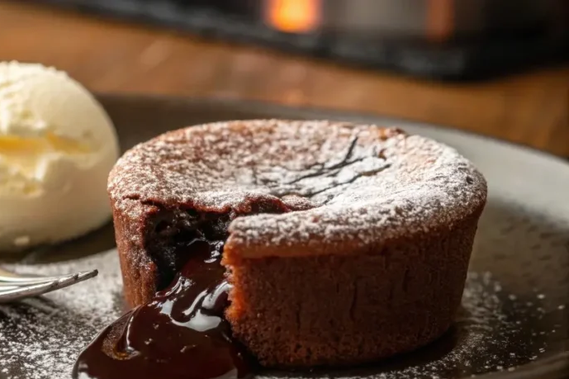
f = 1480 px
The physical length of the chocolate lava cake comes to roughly seven centimetres.
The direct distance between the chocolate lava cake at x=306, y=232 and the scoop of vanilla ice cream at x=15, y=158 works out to eleven centimetres.
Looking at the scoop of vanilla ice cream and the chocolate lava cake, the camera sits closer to the chocolate lava cake.
